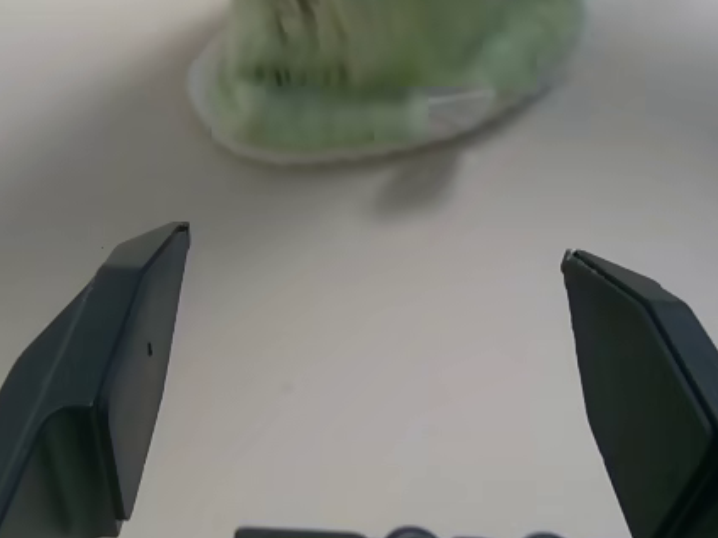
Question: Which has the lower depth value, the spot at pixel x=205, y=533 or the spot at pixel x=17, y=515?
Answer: the spot at pixel x=17, y=515

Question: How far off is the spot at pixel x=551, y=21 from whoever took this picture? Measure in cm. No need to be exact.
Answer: about 26 centimetres

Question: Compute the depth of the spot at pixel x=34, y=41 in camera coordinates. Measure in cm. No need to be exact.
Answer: about 29 centimetres

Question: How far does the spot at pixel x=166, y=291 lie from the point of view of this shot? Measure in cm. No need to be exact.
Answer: about 11 centimetres

